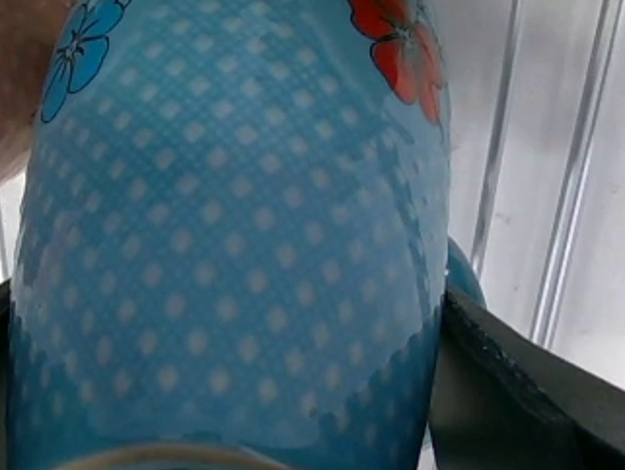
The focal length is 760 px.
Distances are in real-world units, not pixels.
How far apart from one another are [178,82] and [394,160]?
0.034m

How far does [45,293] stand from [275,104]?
42 mm

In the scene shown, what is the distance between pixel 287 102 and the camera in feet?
0.358

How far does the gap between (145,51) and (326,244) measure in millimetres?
41

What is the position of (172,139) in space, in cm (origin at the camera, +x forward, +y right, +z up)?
(10.5, -2.0, 1.3)

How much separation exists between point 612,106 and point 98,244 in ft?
0.645

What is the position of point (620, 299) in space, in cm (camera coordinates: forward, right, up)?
(28.0, 11.0, -2.3)

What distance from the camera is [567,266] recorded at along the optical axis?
10.80 inches

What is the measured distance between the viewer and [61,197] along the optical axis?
0.351 feet

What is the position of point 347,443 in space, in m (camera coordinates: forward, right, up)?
(0.098, 0.004, -0.026)

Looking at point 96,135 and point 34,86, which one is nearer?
point 96,135

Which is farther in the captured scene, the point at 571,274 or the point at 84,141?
the point at 571,274

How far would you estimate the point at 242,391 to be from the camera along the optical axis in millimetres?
93

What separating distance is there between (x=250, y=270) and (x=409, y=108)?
0.041m

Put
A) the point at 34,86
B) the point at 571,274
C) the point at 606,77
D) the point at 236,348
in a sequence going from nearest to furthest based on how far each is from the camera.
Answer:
the point at 236,348 < the point at 34,86 < the point at 606,77 < the point at 571,274

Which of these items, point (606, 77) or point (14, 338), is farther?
point (606, 77)

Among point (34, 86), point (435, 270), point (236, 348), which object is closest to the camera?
point (236, 348)

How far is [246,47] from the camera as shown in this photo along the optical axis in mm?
113

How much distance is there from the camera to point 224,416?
9.2cm

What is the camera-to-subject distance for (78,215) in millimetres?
104

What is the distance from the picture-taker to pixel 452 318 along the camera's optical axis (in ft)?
0.414

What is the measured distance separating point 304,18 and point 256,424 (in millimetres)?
62

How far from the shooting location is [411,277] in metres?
0.112
